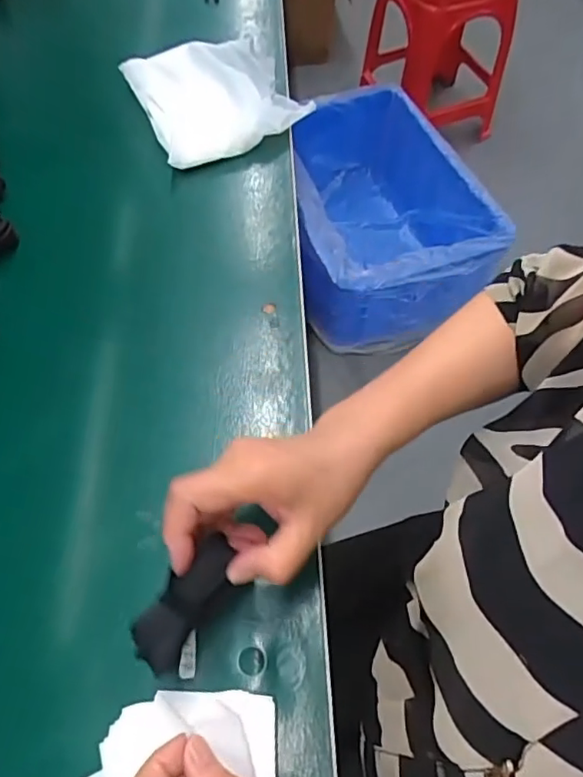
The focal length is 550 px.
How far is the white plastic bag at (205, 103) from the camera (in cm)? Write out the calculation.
Endpoints: (151, 125), (273, 61)
Physical size: about 14.7 cm
Size in pixels = sqrt((273 - 151)^2 + (125 - 61)^2) = 138 px
Depth = focal length * physical size / size in pixels = 550 * 14.7 / 138 = 58.6 cm
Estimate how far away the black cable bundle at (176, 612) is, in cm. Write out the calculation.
Endpoints: (225, 536), (139, 658)
Physical size: about 8.0 cm
Size in pixels = sqrt((225 - 139)^2 + (658 - 536)^2) = 149 px
Depth = focal length * physical size / size in pixels = 550 * 8.0 / 149 = 29.5 cm
